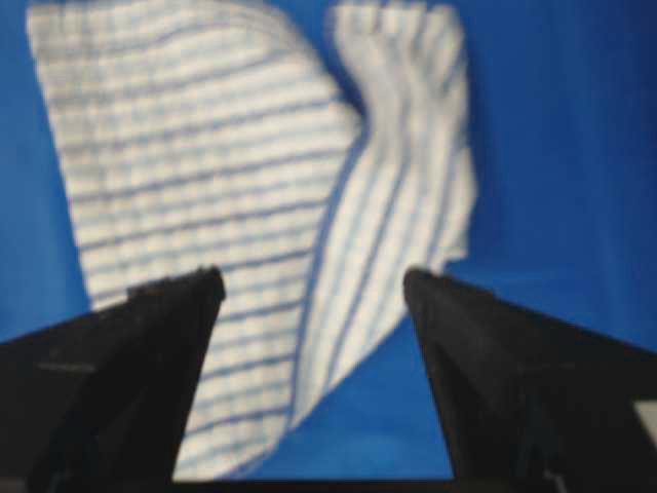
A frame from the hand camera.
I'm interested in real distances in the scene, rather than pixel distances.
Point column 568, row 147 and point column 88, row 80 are 274 millimeters apart.
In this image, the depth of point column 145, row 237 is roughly 350 millimeters.
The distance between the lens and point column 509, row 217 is 386 millimeters.
